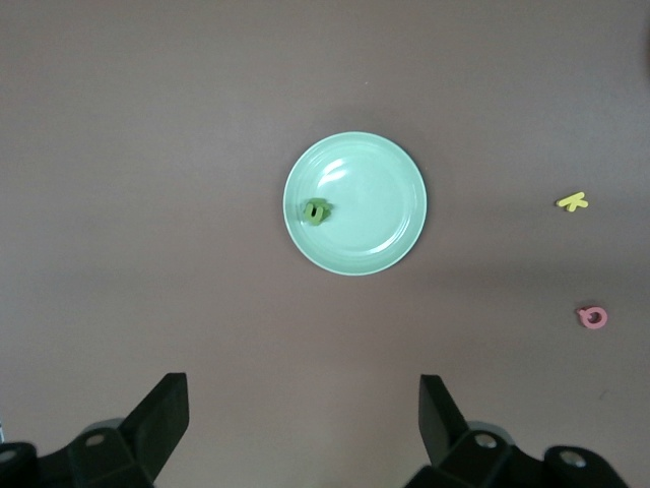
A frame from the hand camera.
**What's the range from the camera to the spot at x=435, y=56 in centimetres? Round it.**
roughly 52 centimetres

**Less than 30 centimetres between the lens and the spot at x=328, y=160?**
no

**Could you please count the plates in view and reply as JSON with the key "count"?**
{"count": 1}

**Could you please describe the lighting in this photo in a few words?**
Soft and somewhat dim

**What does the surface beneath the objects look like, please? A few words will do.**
Plain, smooth, greyish-brown surface

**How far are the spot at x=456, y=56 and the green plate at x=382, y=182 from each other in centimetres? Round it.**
roughly 19 centimetres

